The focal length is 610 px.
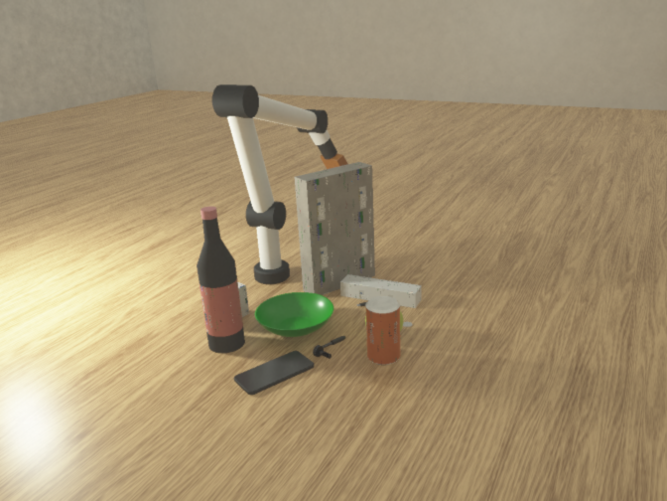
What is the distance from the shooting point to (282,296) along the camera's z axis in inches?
54.85

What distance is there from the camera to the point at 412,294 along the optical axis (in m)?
1.38

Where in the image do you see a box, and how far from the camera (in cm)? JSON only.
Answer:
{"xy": [335, 226], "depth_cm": 143.4}

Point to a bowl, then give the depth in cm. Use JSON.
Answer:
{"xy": [294, 313], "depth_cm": 138.2}

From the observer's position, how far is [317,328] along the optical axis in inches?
50.04

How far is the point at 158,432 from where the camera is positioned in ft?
3.39

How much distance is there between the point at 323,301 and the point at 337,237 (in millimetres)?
170

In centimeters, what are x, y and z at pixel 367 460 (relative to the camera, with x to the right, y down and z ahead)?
(5.3, 32.8, 94.4)

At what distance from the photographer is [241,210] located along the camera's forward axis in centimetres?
209.8

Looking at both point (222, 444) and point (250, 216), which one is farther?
point (250, 216)

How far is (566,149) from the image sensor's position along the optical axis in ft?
8.73

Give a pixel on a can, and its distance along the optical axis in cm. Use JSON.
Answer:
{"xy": [383, 330], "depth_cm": 114.8}

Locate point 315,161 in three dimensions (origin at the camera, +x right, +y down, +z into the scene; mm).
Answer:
(-81, -391, 2667)

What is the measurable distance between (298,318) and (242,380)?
9.94 inches

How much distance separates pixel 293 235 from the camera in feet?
6.09

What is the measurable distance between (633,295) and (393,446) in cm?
76.5

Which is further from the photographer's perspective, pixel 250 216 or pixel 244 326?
pixel 250 216

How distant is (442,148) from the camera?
2.78m

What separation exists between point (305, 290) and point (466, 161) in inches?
52.21

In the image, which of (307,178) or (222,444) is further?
(307,178)
